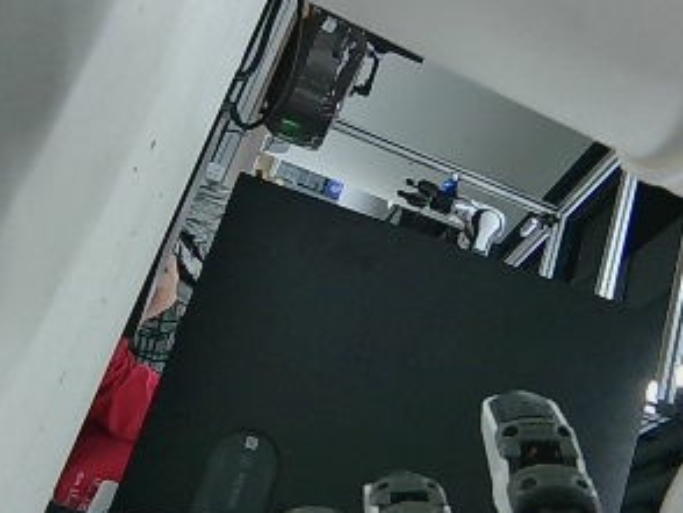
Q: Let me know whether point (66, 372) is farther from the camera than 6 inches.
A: yes
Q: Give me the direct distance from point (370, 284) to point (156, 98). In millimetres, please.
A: 413 millimetres
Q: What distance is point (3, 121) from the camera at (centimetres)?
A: 17 centimetres
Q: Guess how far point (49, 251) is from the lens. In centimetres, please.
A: 25 centimetres
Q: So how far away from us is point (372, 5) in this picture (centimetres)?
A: 17 centimetres
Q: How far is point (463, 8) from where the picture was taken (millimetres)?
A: 164 millimetres
